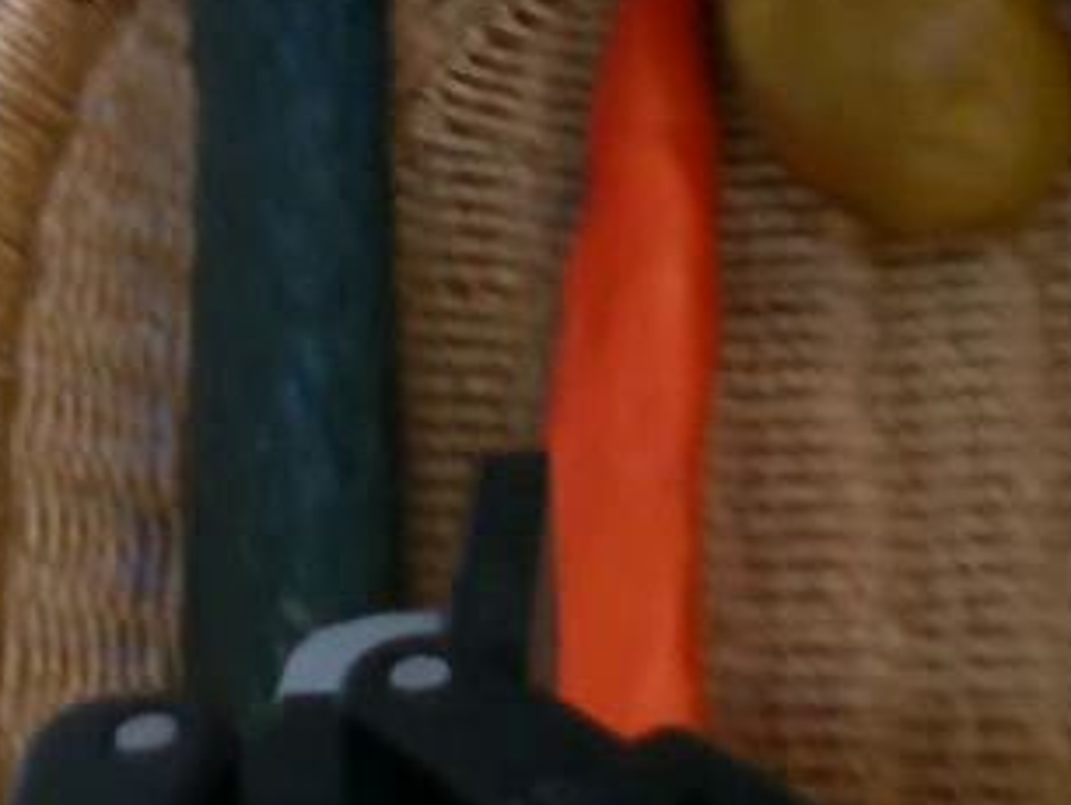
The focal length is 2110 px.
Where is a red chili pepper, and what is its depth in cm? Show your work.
Position in the image: (638, 344)
Endpoints: (560, 342), (714, 348)
Size in the image = √((714 - 560)² + (348 - 342)²) = 154 px
Physical size ≈ 2.7 cm
Distance = focal length × physical size / size in the image = 2110 × 2.7 / 154 = 37.0 cm
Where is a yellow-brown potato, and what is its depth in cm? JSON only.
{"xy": [887, 19], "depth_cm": 34.4}
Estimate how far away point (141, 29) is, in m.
0.390
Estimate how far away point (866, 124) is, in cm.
34.6
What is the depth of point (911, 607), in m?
0.366
